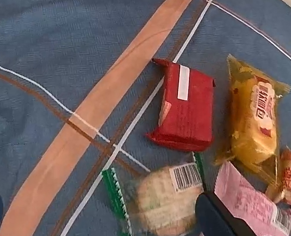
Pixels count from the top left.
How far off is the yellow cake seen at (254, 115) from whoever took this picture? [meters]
Around 0.170m
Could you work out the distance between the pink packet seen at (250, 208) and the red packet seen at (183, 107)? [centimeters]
Around 8.7cm
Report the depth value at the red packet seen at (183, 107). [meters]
Around 0.178m
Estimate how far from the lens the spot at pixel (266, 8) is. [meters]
Around 0.305m
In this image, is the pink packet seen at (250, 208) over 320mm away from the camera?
No
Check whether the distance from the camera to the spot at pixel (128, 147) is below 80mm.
No
